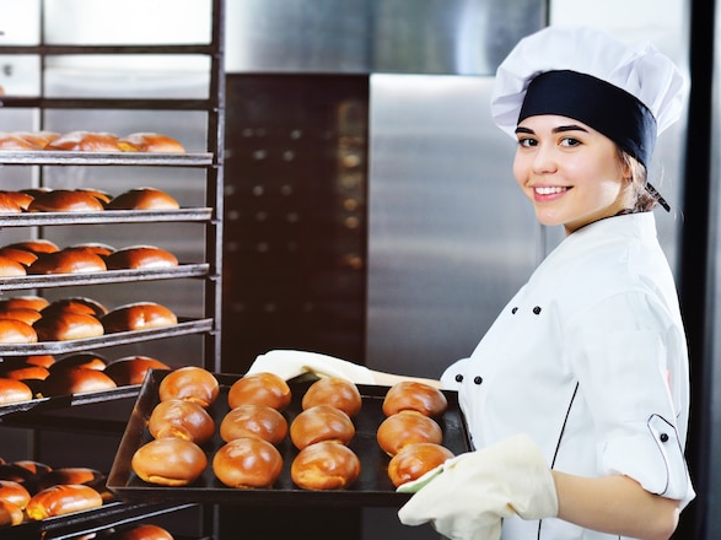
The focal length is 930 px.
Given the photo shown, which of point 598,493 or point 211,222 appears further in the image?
point 211,222

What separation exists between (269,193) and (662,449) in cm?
271

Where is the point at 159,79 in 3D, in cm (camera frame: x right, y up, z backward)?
(-82, 78, -381)

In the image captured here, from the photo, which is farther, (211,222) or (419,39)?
(419,39)

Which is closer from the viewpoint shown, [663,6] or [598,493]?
[598,493]

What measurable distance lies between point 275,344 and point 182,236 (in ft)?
1.96

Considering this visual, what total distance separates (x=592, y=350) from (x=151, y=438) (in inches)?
34.1

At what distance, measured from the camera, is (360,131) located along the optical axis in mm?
3869

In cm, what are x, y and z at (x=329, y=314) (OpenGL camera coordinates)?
(-13, -19, -397)

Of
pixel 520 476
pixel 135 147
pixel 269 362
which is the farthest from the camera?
pixel 135 147

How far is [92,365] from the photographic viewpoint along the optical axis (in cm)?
260

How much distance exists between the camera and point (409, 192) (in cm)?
369

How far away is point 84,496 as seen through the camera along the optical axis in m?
2.25

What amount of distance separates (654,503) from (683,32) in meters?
2.61

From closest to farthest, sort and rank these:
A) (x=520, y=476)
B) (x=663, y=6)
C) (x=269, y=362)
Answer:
(x=520, y=476), (x=269, y=362), (x=663, y=6)

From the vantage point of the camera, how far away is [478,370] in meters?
1.81

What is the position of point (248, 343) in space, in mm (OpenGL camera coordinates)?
(-475, -311, -3970)

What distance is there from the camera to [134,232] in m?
3.86

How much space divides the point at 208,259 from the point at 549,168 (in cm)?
126

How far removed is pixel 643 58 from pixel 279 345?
2564mm

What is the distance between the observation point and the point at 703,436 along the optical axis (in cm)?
341

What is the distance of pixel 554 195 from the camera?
1680mm

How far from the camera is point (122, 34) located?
3789 mm
